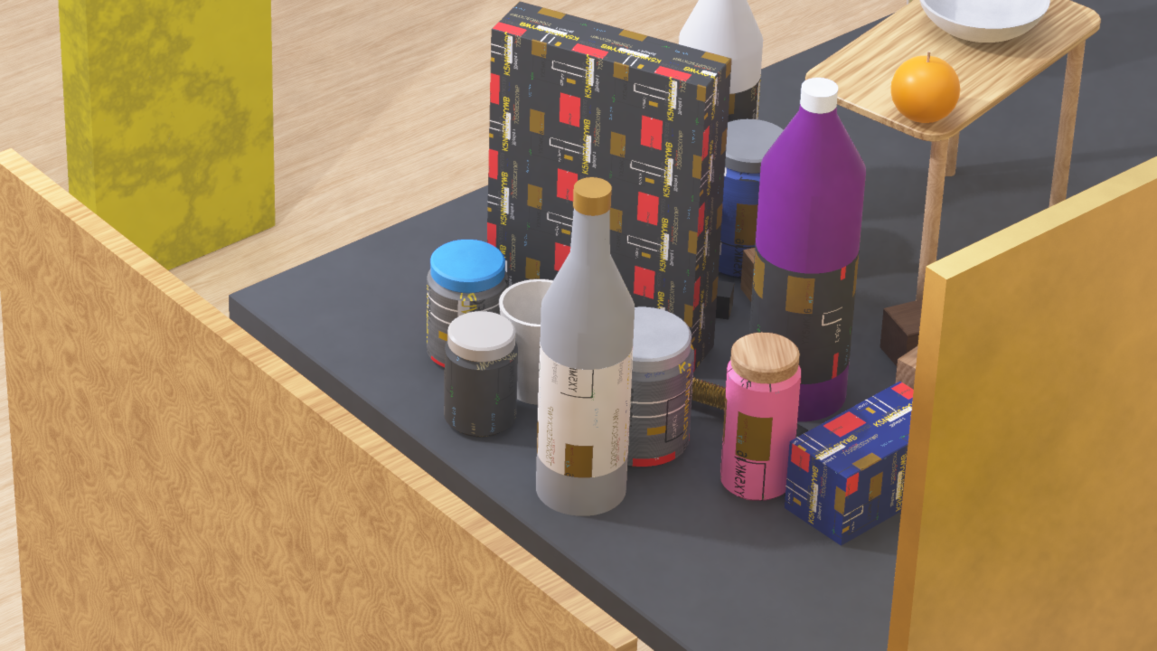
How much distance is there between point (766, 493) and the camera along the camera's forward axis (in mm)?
3149

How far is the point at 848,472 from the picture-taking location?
3.079 metres

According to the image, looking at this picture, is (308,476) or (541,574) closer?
(541,574)

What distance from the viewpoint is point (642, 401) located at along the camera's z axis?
3.146 m

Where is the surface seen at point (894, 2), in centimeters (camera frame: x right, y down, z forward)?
(44.6, -45.6, 532.3)

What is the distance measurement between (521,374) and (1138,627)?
1.965 ft

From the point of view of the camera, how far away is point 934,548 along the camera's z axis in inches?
106.70

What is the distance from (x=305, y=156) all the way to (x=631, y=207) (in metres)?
1.767

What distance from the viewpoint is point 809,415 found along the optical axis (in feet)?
10.665

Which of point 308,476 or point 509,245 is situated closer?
point 308,476

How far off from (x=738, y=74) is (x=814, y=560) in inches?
20.32

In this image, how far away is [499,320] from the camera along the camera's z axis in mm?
3199

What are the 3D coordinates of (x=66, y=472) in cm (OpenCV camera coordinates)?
(-44.0, 12.6, 324.2)

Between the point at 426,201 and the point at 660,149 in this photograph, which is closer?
the point at 660,149

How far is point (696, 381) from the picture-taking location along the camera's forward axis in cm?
325.1

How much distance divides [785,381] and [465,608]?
43.0 centimetres

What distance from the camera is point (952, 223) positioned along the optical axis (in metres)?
3.515

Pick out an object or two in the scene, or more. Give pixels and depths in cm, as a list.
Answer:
- bottle (585, 368): 305.0 cm
